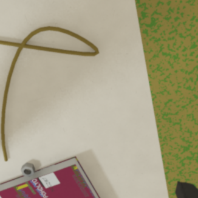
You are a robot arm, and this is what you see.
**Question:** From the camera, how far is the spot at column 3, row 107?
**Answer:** Estimated at 15.6 in.

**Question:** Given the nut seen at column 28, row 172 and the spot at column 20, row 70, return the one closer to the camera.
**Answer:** The spot at column 20, row 70 is in front.

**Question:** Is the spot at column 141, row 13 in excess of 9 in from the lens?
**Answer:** yes

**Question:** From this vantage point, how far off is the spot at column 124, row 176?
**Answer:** 18.6 in from the camera.

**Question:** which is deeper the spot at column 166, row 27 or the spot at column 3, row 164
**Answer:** The more distant is the spot at column 3, row 164.

